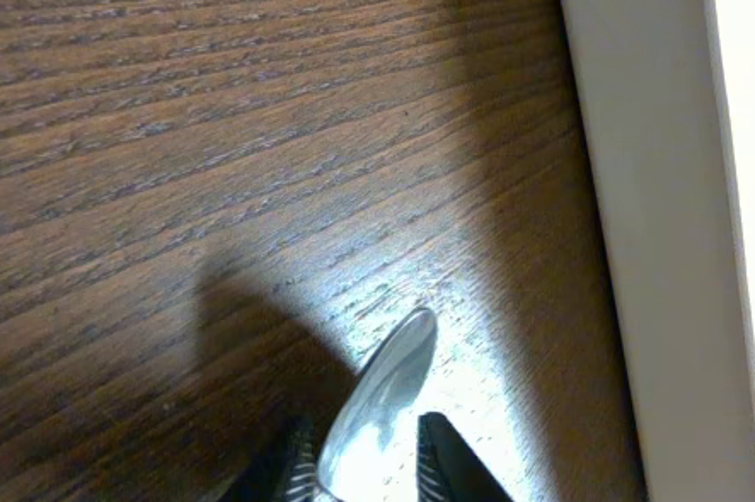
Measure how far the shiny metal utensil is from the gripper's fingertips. 0.7 in
